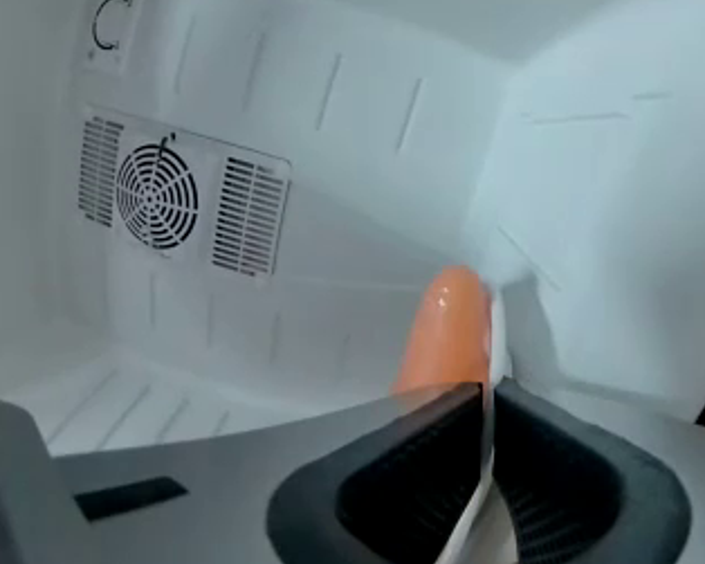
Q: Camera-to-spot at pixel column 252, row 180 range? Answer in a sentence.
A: The camera is separated from the spot at pixel column 252, row 180 by 25.5cm.
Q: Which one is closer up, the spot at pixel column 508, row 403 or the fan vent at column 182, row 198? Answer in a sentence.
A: When the spot at pixel column 508, row 403 and the fan vent at column 182, row 198 are compared by distance to the camera, the closer is the spot at pixel column 508, row 403.
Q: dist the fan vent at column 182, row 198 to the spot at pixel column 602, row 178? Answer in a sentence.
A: From the fan vent at column 182, row 198 to the spot at pixel column 602, row 178 it is 27.9cm.
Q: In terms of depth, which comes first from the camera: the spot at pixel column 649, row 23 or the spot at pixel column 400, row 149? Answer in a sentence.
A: Between the spot at pixel column 649, row 23 and the spot at pixel column 400, row 149, the lens is nearest to the spot at pixel column 649, row 23.
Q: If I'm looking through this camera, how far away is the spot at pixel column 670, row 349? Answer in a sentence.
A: The spot at pixel column 670, row 349 has a depth from the camera of 5.4cm.
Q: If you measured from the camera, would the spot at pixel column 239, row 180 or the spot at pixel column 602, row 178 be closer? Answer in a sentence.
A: For the spot at pixel column 239, row 180 versus the spot at pixel column 602, row 178, closer to the camera is the spot at pixel column 602, row 178.
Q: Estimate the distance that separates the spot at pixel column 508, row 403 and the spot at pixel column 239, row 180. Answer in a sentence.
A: As the crow flies, the spot at pixel column 508, row 403 to the spot at pixel column 239, row 180 is 23.6cm.
